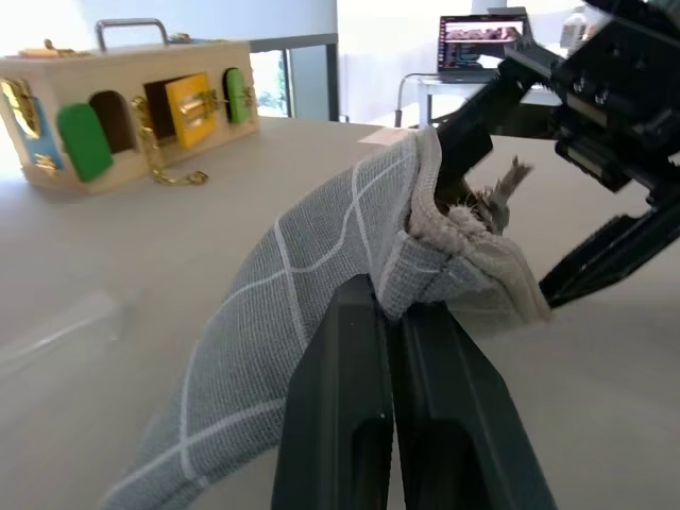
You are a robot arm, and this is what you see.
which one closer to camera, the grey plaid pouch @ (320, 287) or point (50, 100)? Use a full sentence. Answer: The nearer to the camera, of the grey plaid pouch @ (320, 287) and point (50, 100), is the grey plaid pouch @ (320, 287).
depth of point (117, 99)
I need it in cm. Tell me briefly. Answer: The camera is separated from point (117, 99) by 45.2 centimeters.
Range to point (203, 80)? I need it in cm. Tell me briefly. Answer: Point (203, 80) has a depth from the camera of 53.3 centimeters.
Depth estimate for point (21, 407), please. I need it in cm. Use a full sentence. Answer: Seen from the camera, point (21, 407) lies at a depth of 18.9 centimeters.
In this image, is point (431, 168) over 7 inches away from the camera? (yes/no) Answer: no
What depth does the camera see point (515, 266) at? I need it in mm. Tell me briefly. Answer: The distance from the camera to point (515, 266) is 80 millimeters.
